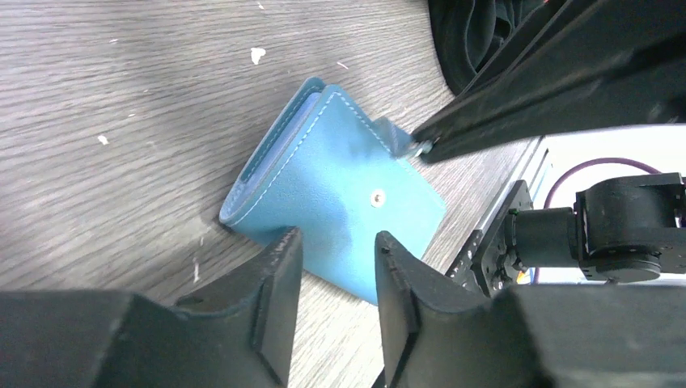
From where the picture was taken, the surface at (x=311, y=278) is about 17.8 cm away.
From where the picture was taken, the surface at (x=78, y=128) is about 11.2 cm away.
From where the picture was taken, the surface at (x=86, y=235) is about 11.0 cm away.
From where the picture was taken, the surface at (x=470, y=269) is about 31.8 cm away.
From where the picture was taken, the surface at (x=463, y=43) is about 30.7 cm away.
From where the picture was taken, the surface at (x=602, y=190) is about 31.5 cm away.
